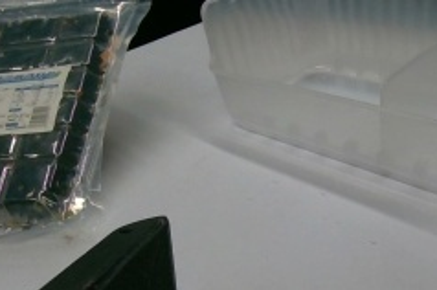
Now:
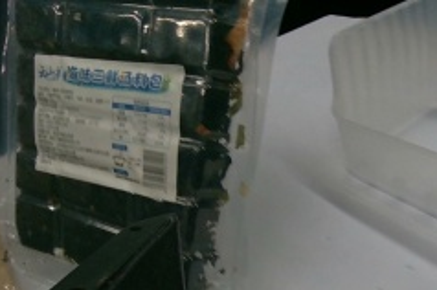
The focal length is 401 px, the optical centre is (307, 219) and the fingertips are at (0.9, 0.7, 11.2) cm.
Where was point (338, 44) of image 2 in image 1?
[211, 13]
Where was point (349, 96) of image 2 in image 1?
[226, 58]
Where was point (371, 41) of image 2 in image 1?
[241, 14]
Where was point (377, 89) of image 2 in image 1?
[252, 51]
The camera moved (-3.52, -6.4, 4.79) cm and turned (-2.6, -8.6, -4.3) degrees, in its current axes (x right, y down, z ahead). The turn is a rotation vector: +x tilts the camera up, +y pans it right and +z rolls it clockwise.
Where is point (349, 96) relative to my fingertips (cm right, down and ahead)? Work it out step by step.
In image 1: (226, 58)
Lens distortion: small
Corrected for the turn = (226, 58) rotated by (2.6, 8.6, 4.3) degrees = (299, 36)
Disparity in y = 36 − 96 = -60 px
Pixels from centre = 36 − 219 = -183 px
Depth = (focal length × move down − pixels from centre × move ahead) / disparity = (401 × (-6.4) − (-183) × 4.79) / (-60) = (-2566.4 − (-876.57)) / (-60) = -1689.83 / (-60) = 28.2 cm
Right of the camera = (x − centre x) × depth / focal length = (349 − 307) × 28.2 / 401 = 3.0 cm
Down from the camera = (y − centre y) × depth / focal length = (96 − 219) × 28.2 / 401 = -8.6 cm
Offset = (right, down, depth) − fingertips = (3.0, -8.6, 28.2) − (0.9, 0.7, 11.2) = (2.1, -9.3, 17.0) cm
If I closed now, would that point be between the fingertips? no
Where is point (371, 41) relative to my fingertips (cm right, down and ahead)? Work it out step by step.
In image 1: (241, 14)
Lens distortion: small
Corrected for the turn = (241, 14) rotated by (2.6, 8.6, 4.3) degrees = (317, -9)
Disparity in x = 317 − 371 = -54 px
Pixels from centre = 317 − 307 = 10 px
Depth = (focal length × move right − pixels from centre × move ahead) / disparity = (401 × (-3.52) − 10 × 4.79) / (-54) = (-1411.52 − 47.9) / (-54) = -1459.42 / (-54) = 27.0 cm
Right of the camera = (x − centre x) × depth / focal length = (371 − 307) × 27.0 / 401 = 4.3 cm
Down from the camera = (y − centre y) × depth / focal length = (41 − 219) × 27.0 / 401 = -12.0 cm
Offset = (right, down, depth) − fingertips = (4.3, -12.0, 27.0) − (0.9, 0.7, 11.2) = (3.4, -12.7, 15.8) cm
If I closed now, would that point be between the fingertips? no
